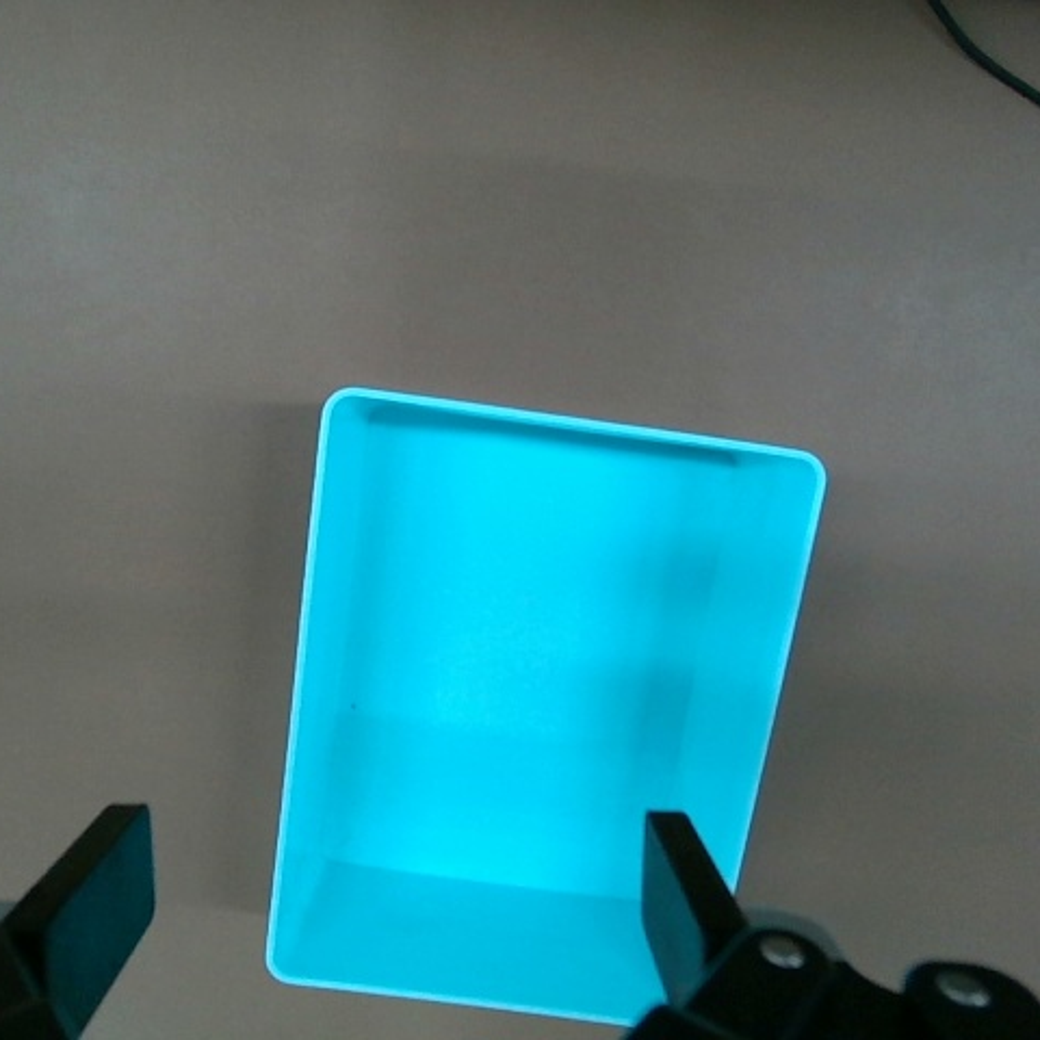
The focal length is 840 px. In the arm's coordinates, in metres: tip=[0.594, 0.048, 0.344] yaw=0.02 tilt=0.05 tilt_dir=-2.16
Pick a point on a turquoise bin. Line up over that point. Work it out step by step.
Turquoise bin: pixel (549, 605)
Where the gripper would land: (451, 538)
Error right in the image ≈ 0.057 m
Error up in the image ≈ -0.041 m
Image right, in the arm's axes = (cos(yaw), sin(yaw)) = (cos(0.02), sin(0.02)) = (1.000, 0.020)
Image up, in the arm's axes = (-sin(yaw), cos(yaw)) = (-0.020, 1.000)
Move = error right × image right + error up × image up = 0.057 × (1.000, 0.020) + (-0.041) × (-0.020, 1.000) = (0.058, -0.040) m
New position = tip + move = (0.594, 0.048) + (0.058, -0.040) = (0.652, 0.008) m
Distance to move = √(0.058² + (-0.040)²) = 0.070 m
Lined up to begin with (within 0.02 m)? 0.070 ≥ 0.02, so no
